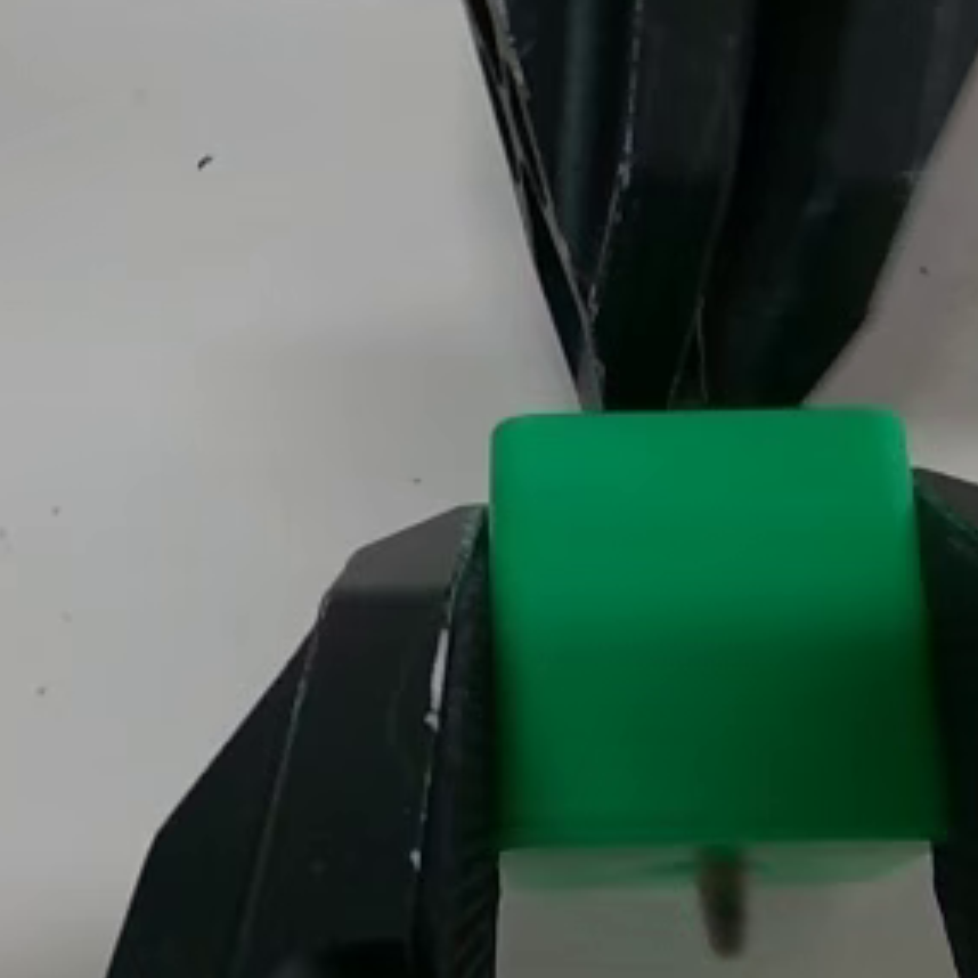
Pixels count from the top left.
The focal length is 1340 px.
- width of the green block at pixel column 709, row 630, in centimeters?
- roughly 2.6 cm
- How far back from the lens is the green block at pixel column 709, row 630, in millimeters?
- Depth: 82 mm.
